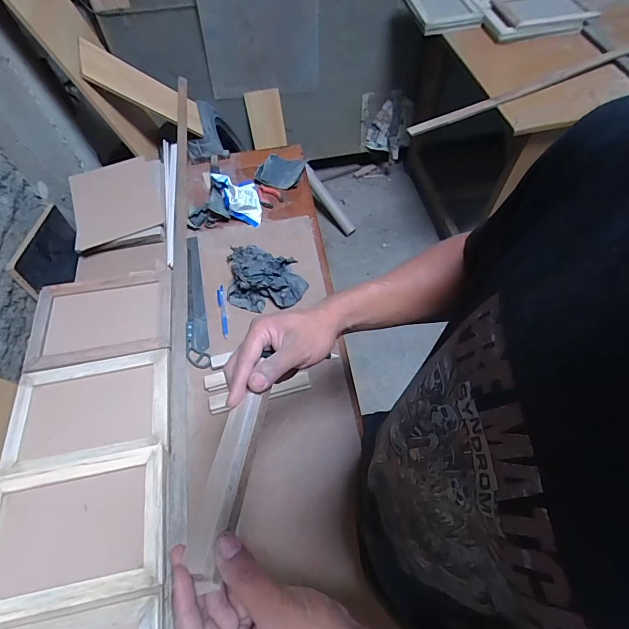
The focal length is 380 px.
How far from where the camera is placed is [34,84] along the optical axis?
1.034 metres

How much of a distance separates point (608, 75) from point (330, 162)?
3.962ft

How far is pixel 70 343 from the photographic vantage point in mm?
816

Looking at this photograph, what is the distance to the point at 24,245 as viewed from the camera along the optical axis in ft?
3.950

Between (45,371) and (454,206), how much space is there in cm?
170.0

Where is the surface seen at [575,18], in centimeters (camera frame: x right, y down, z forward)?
(101.4, -114.8, 147.7)

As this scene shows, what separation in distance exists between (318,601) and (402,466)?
0.508 feet

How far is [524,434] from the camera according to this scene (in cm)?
24.5

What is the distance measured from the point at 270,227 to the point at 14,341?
0.812 m

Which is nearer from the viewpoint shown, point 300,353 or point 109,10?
point 300,353

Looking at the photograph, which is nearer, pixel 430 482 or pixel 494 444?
pixel 494 444

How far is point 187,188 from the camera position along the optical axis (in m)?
1.047

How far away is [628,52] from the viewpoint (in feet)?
4.229

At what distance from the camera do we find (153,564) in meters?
0.587

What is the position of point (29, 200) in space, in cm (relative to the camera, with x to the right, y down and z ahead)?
(-92.9, -37.1, 123.9)

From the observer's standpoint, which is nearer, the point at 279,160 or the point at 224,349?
the point at 224,349

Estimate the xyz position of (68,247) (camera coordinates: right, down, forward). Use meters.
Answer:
(-0.850, -0.230, 1.316)

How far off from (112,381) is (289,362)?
21.47 inches

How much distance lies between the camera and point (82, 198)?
3.099 ft

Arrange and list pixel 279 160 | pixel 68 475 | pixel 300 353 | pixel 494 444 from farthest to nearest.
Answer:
pixel 279 160, pixel 68 475, pixel 300 353, pixel 494 444

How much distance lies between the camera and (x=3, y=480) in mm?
656

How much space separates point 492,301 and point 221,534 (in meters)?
0.259

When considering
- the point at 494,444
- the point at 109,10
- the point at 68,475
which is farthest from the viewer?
the point at 109,10
